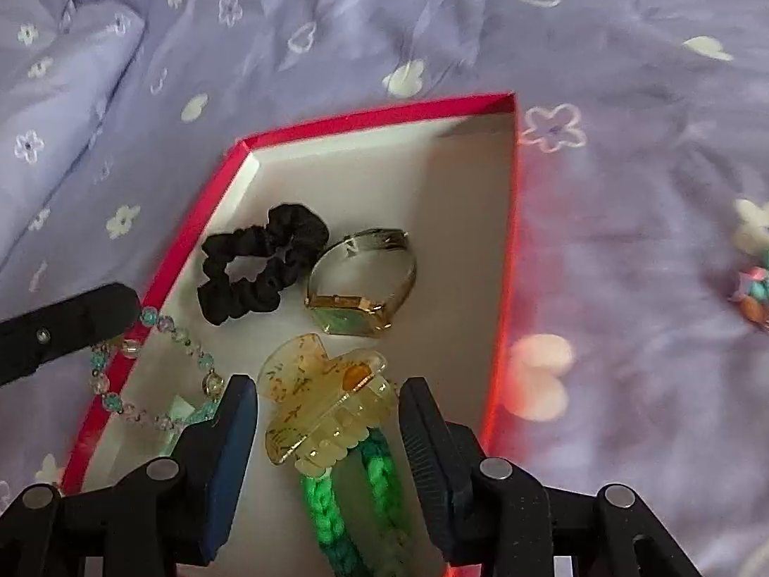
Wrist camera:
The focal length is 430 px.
Report the longest visible dimension of the black scrunchie. [mm]
=> roughly 85 mm
What distance is the black scrunchie from the camera at? [mm]
=> roughly 250 mm
